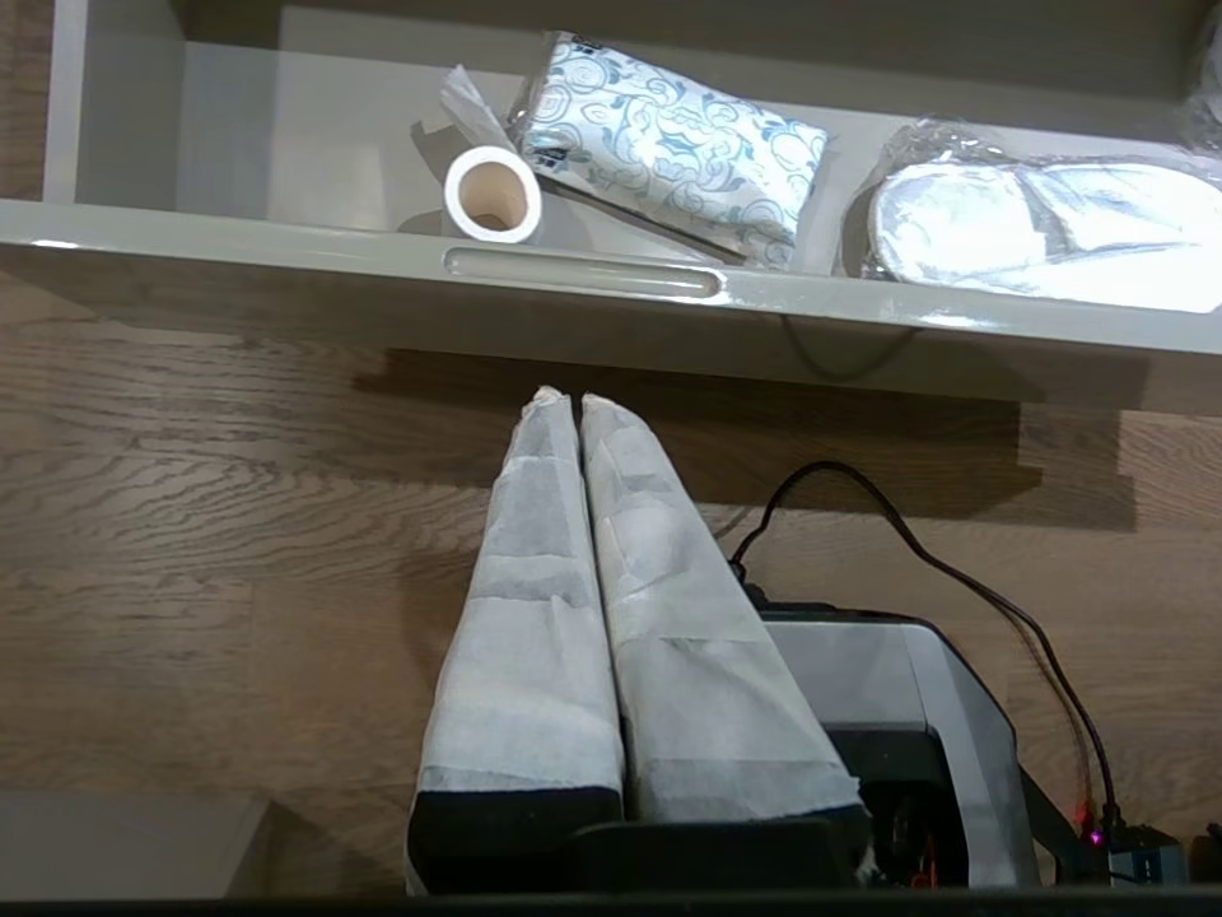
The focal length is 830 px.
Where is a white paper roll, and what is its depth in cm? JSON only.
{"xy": [491, 186], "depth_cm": 48.8}
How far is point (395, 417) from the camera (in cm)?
95.7
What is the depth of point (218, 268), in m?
0.368
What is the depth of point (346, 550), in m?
0.951
